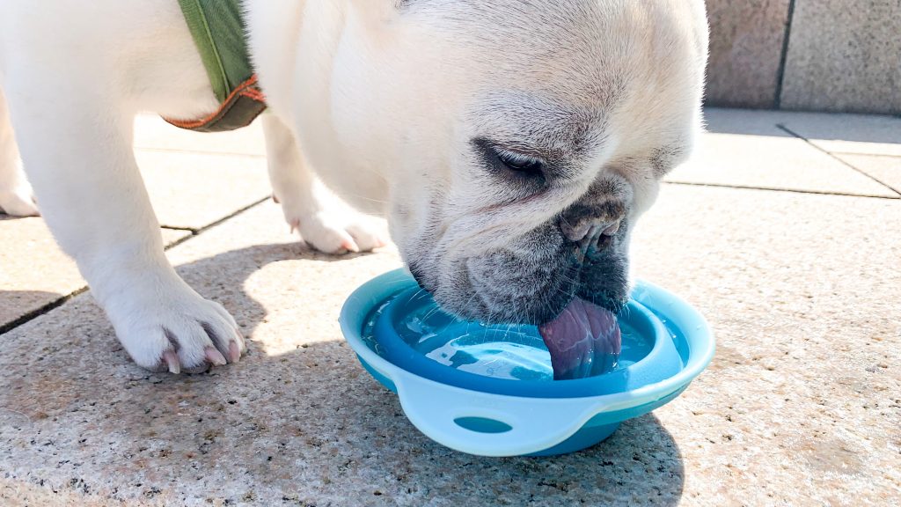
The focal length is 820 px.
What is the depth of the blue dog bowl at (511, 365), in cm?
36.7
